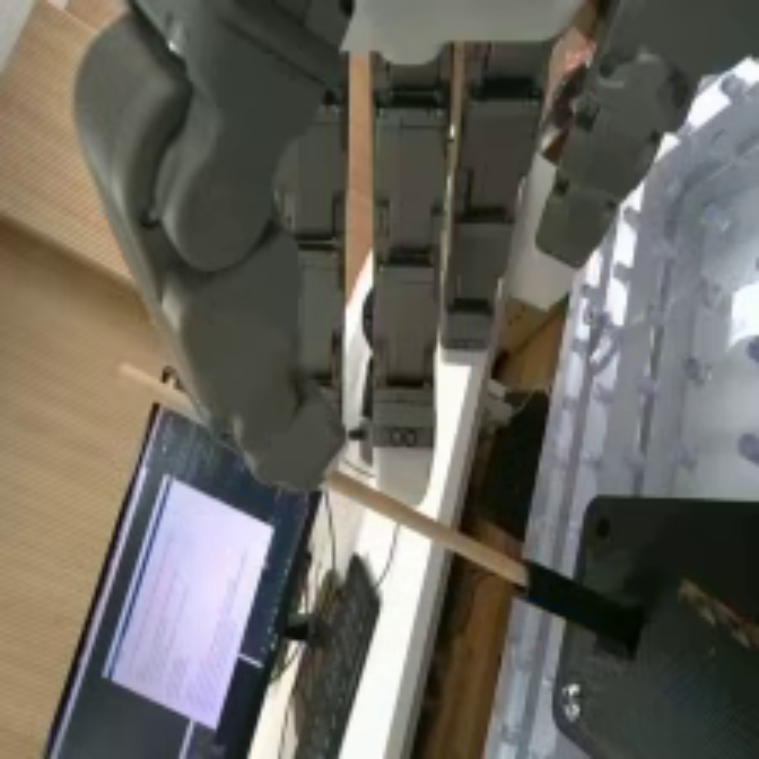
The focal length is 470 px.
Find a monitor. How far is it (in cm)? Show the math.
Position in the image: (194, 598)
Edges: (99, 581), (280, 638)
Apparent size = sqrt((280 - 99)^2 + (638 - 581)^2) = 190 px
Actual size ≈ 32.2 cm
Distance from the camera = focal length * actual size / apparent size = 470 * 32.2 / 190 = 79.7 cm
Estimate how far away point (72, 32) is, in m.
2.29
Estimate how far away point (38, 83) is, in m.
2.22
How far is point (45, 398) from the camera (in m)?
2.25
